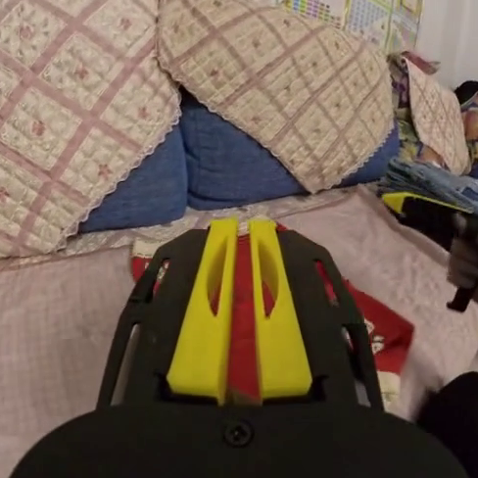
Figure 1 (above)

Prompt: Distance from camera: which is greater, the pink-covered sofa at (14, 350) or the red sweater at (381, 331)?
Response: The red sweater.

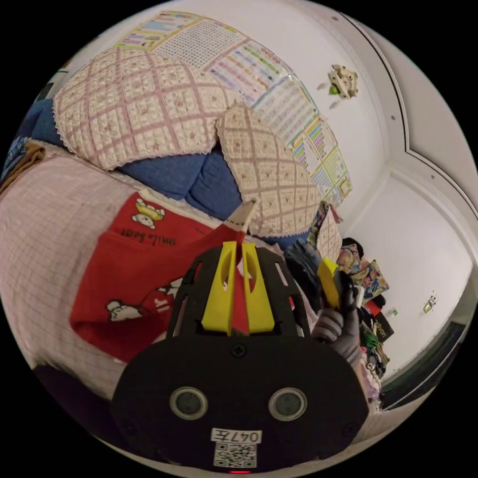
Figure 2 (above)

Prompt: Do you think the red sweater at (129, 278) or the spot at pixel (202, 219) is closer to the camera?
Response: The red sweater at (129, 278).

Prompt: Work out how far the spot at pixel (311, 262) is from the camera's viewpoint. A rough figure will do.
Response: 30 inches.

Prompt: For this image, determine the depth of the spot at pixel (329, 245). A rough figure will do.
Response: 61 inches.

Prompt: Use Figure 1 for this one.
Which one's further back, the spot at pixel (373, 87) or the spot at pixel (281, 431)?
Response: The spot at pixel (373, 87).

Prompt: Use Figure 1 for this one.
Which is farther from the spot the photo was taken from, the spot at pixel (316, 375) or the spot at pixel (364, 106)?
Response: The spot at pixel (364, 106).

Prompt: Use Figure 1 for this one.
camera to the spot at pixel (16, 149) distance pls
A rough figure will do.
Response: 18 inches.

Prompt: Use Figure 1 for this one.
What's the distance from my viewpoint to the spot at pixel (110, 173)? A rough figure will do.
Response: 23 inches.

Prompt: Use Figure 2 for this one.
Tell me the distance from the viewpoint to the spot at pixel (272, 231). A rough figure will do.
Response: 37 inches.

